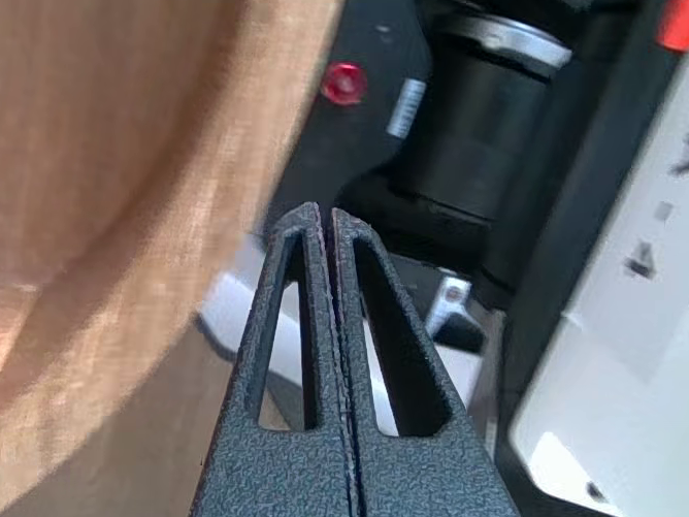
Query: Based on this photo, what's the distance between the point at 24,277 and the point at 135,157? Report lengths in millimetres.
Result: approx. 59 mm
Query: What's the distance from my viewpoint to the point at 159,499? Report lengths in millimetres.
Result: approx. 802 mm
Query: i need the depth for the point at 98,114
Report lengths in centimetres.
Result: approx. 21.5 cm
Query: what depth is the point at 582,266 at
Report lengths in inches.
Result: approx. 8.4 in
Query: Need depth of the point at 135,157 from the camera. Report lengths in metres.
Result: approx. 0.220 m
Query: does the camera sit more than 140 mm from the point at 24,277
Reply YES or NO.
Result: YES
